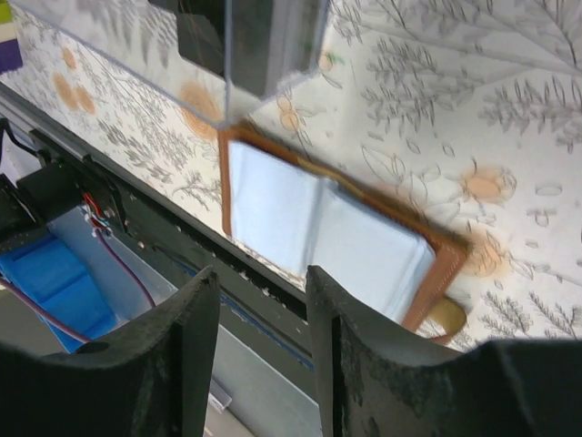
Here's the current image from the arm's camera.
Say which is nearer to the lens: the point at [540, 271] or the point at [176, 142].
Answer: The point at [540, 271]
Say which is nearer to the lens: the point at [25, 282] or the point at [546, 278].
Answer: The point at [546, 278]
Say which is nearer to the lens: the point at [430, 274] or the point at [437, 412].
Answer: The point at [437, 412]
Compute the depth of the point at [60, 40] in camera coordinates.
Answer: Approximately 33.5 centimetres
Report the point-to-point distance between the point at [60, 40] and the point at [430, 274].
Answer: Approximately 35.7 centimetres
